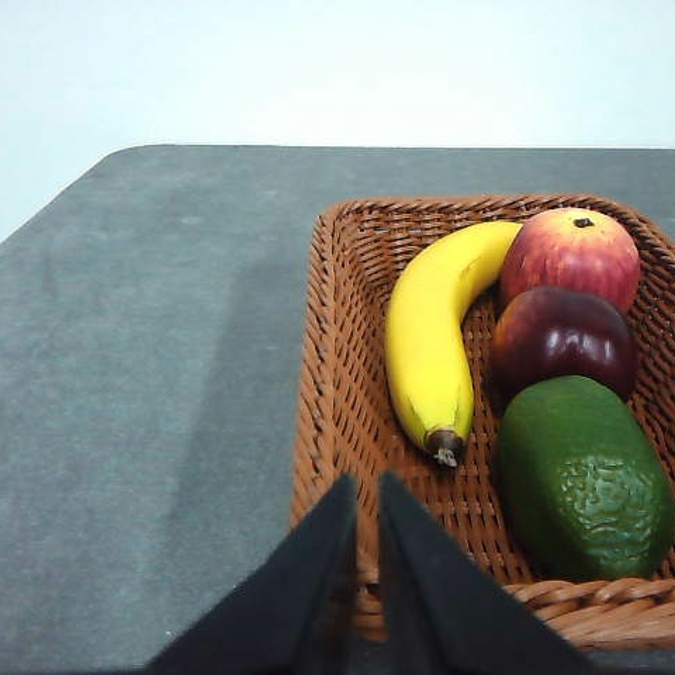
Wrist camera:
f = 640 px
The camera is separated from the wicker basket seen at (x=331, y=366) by 25.4 cm.
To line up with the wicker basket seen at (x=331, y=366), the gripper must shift left.
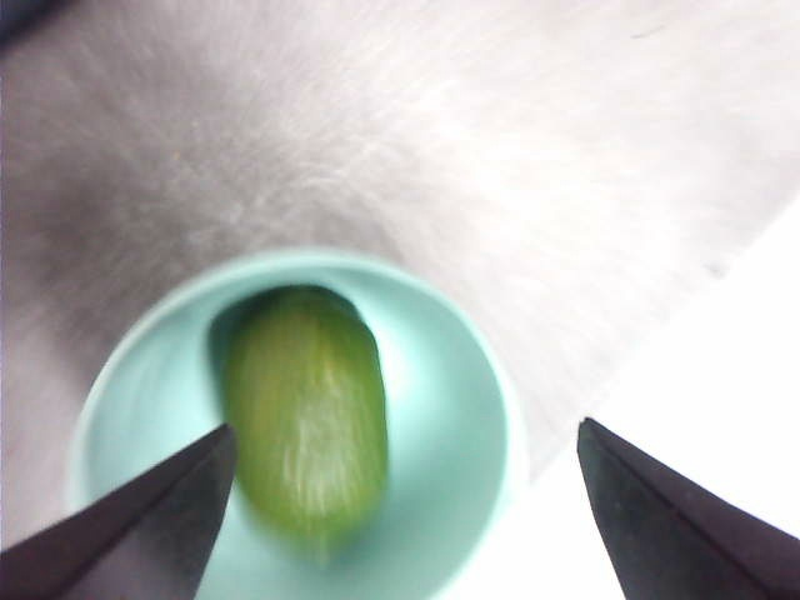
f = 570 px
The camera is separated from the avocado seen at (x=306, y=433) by 15.7 cm.
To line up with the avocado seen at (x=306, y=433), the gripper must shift left.
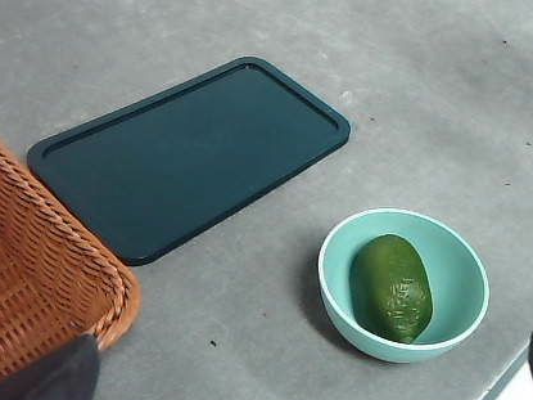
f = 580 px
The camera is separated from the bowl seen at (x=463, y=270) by 43.7 cm.
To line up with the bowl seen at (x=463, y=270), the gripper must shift right.
